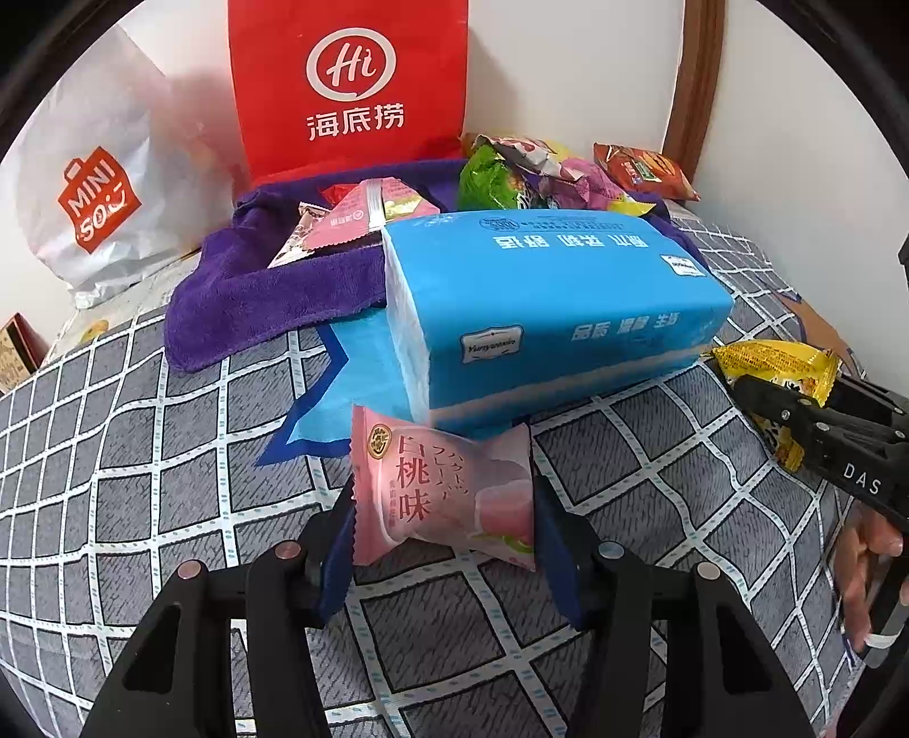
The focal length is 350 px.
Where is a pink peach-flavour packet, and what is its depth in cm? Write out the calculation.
Location: (424, 482)
Endpoints: (354, 485), (532, 491)
Span in pixels = sqrt((532 - 354)^2 + (491 - 485)^2) = 178 px
Physical span ≈ 5.6 cm
Depth = focal length * physical span / span in pixels = 350 * 5.6 / 178 = 11.0 cm
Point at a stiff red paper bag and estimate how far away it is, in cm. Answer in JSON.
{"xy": [355, 101], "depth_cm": 23.7}
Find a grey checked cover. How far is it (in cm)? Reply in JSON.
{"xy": [689, 470], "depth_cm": 12.6}
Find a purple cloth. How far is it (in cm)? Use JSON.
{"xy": [234, 303], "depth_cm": 15.1}
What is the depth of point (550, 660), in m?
0.08
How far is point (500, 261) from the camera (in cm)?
11.5
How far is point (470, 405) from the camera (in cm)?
12.1
